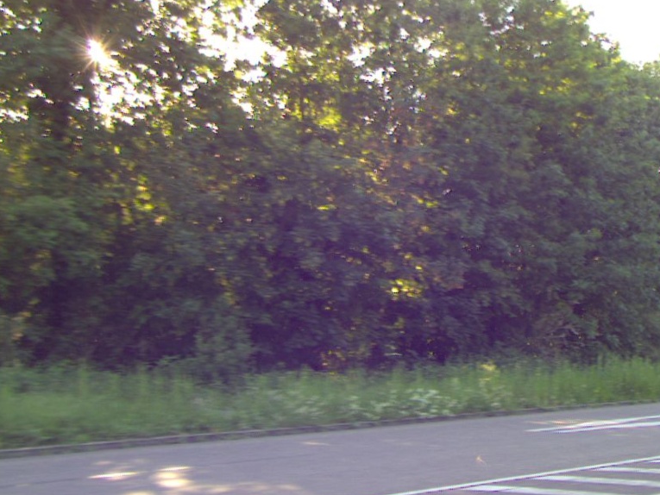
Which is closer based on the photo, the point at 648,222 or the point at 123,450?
the point at 123,450

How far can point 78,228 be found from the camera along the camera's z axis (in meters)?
20.7

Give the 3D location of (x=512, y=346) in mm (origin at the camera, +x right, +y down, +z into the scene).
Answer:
(5831, 3048, 26864)

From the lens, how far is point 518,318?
94.0 feet

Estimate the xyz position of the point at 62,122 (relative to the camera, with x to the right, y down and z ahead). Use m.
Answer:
(-7.32, -3.28, 23.99)

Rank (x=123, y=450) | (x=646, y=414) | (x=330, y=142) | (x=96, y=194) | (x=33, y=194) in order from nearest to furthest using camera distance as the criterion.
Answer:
(x=123, y=450)
(x=646, y=414)
(x=33, y=194)
(x=96, y=194)
(x=330, y=142)

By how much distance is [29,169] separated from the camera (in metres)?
19.5

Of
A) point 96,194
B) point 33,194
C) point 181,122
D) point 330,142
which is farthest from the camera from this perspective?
point 330,142

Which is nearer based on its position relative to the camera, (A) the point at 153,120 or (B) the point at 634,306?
(A) the point at 153,120

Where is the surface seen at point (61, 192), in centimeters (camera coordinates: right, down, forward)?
(-641, -124, 2074)

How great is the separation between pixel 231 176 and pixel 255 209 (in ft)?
6.26

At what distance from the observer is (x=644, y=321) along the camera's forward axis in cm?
3148

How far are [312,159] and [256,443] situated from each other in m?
10.7

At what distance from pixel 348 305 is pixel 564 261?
863 cm

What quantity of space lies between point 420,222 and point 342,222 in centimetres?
372

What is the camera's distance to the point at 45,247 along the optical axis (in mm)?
22148

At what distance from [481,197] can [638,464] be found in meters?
16.8

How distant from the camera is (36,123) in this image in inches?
885

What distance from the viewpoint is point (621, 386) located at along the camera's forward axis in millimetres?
21075

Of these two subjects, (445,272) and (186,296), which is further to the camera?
(445,272)

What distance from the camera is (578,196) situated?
2775 cm

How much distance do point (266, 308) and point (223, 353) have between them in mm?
3121

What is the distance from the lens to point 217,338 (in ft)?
66.9
